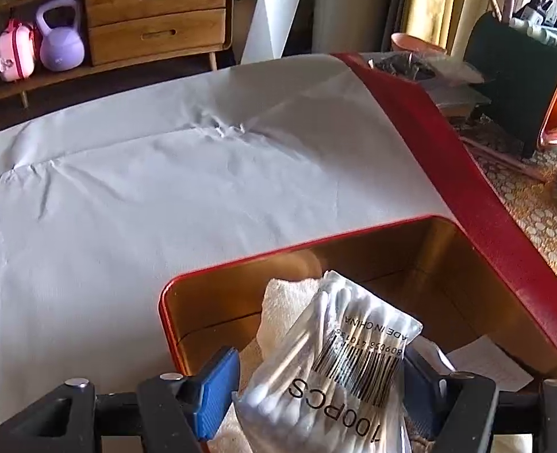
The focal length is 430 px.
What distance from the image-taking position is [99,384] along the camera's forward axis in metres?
0.228

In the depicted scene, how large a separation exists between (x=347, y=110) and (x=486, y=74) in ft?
0.607

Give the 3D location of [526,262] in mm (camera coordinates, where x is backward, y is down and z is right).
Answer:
(-302, 26, 197)

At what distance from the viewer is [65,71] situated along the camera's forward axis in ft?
4.395

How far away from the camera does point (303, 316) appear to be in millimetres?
151

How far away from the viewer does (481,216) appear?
33.3 centimetres

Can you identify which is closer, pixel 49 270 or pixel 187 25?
pixel 49 270

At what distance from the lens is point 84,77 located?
4.983 ft

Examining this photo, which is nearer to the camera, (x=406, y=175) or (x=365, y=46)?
(x=406, y=175)

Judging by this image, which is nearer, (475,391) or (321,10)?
(475,391)

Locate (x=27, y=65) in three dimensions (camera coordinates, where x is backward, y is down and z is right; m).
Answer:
(-1.269, -0.577, -0.900)

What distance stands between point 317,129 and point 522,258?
0.733 feet

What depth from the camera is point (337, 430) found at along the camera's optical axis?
0.121 meters

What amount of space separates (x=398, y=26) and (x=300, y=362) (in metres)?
1.600

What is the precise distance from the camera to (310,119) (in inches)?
16.31

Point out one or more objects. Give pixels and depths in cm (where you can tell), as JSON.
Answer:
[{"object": "white towel", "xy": [281, 311]}, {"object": "red tin box", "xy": [184, 307], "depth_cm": 22.2}, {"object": "green-orange organizer", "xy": [545, 92], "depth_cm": 37.4}, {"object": "red band", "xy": [464, 191]}]

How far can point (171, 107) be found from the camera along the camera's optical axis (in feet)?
1.524

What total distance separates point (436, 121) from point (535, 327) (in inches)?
9.06
